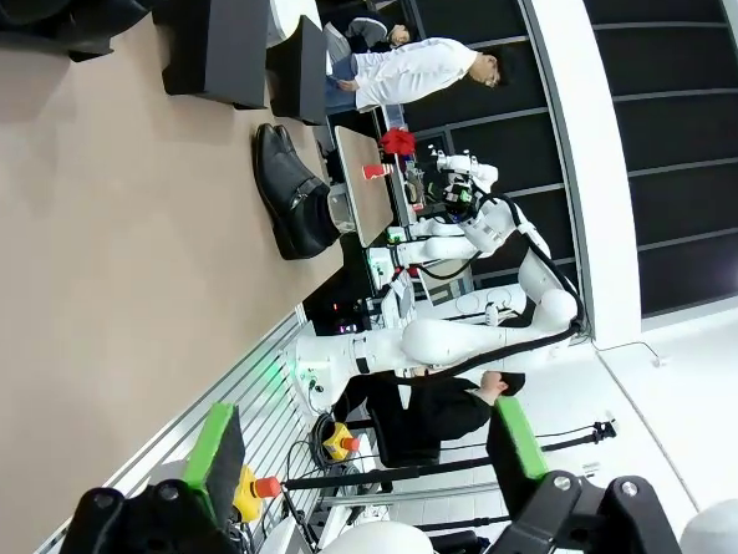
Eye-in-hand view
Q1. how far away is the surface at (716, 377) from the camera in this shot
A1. ~2.929 m

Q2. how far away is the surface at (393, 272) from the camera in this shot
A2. ~2.473 m

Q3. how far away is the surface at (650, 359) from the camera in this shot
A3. ~3.547 m

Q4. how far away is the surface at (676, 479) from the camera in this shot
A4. ~2.250 m

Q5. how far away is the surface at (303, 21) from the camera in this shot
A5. ~0.893 m

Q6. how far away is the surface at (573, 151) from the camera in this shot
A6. ~3.722 m

